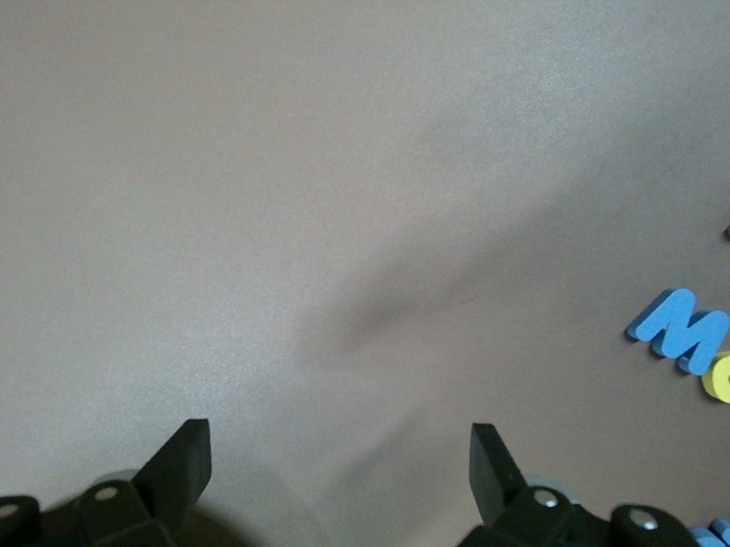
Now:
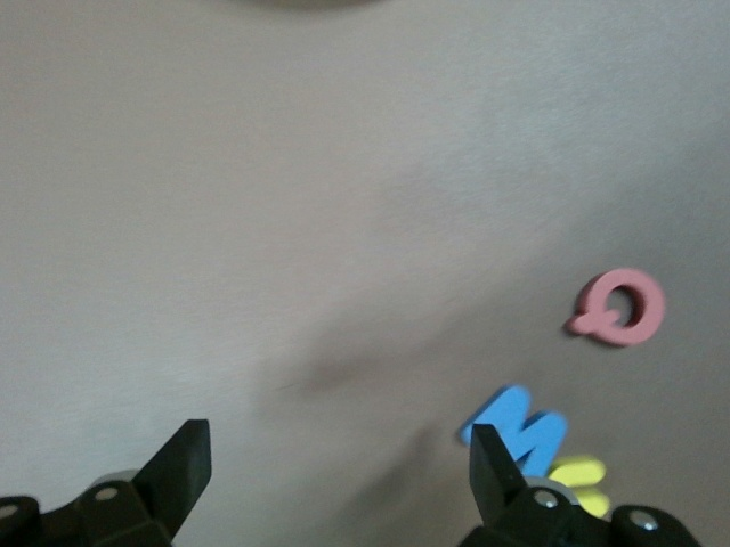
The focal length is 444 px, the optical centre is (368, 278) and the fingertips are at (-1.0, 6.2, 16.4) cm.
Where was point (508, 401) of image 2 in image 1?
[675, 301]
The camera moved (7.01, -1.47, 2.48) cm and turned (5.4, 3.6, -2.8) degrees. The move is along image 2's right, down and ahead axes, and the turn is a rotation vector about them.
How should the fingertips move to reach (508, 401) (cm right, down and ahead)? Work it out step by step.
Match in image 1: (675, 301)
Lens distortion: small
With the camera's turn undone = (675, 301) rotated by (-5.4, -3.6, 2.8) degrees = (636, 355)
Shift in x = 636 - 508 = 128 px
Pixels from centre = 636 - 368 = 268 px
Depth = (focal length · move right - pixels from centre · move ahead) / shift = (444 · 7.01 - 268 · 2.48) / 128 = (3112.44 - 664.64) / 128 = 2447.8 / 128 = 19.1 cm
Right of the camera = (x - centre x) · depth / focal length = (508 - 368) · 19.1 / 444 = 6.0 cm
Down from the camera = (y - centre y) · depth / focal length = (401 - 278) · 19.1 / 444 = 5.3 cm
Offset = (right, down, depth) - fingertips = (6.0, 5.3, 19.1) - (-1.0, 6.2, 16.4) = (7.0, -0.9, 2.7) cm
Would the fingertips close on that exact spot? no
